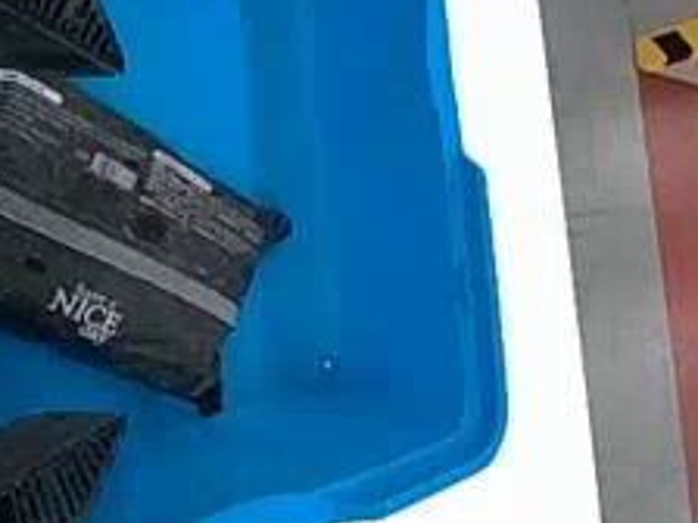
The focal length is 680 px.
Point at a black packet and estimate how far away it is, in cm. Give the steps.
Location: (51, 228)
Edge pixels: (16, 332), (93, 105)
Apparent span = √((93 − 16)² + (332 − 105)²) = 240 px
Physical span ≈ 7.5 cm
Depth = focal length × physical span ÷ apparent span = 680 × 7.5 ÷ 240 = 21.2 cm
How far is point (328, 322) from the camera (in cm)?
30.1
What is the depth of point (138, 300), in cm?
21.4
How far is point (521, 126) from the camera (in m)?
0.423
